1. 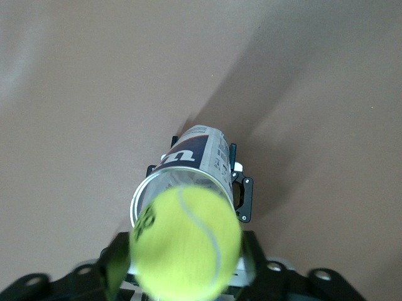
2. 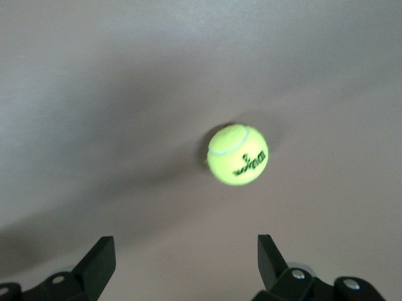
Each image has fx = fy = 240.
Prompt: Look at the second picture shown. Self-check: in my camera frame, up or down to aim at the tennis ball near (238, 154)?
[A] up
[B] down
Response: A

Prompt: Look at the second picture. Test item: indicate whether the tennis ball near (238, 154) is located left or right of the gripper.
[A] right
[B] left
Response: A

